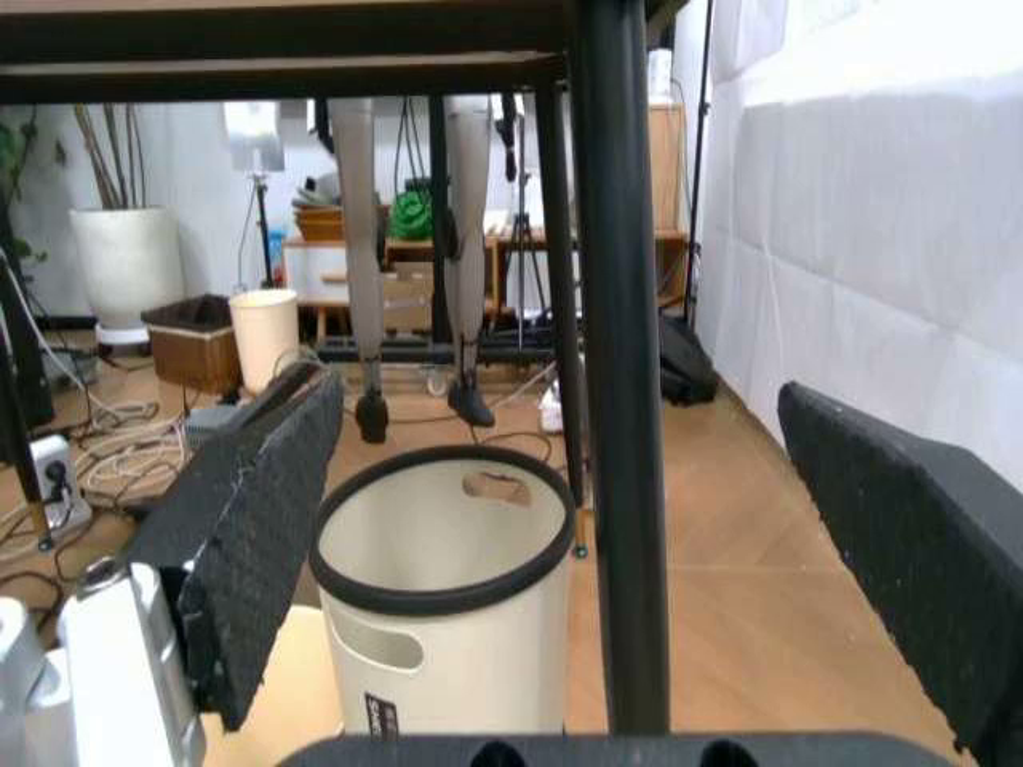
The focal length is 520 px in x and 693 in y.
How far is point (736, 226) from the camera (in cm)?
171.4
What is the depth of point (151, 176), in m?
2.584
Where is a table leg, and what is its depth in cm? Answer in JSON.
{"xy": [633, 334], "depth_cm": 31.6}
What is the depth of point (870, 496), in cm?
9.4
